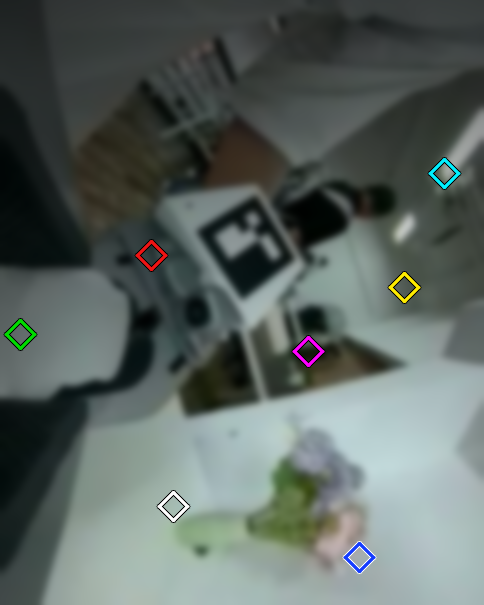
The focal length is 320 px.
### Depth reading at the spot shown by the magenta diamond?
357 cm.

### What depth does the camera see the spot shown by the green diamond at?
9 cm.

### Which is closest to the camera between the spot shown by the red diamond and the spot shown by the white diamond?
The spot shown by the red diamond.

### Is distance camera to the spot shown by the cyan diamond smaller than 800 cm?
Yes.

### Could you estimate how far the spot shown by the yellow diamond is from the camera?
463 cm.

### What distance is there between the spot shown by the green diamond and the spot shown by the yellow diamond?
521 cm.

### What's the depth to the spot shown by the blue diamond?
45 cm.

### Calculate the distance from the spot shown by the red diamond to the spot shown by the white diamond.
47 cm.

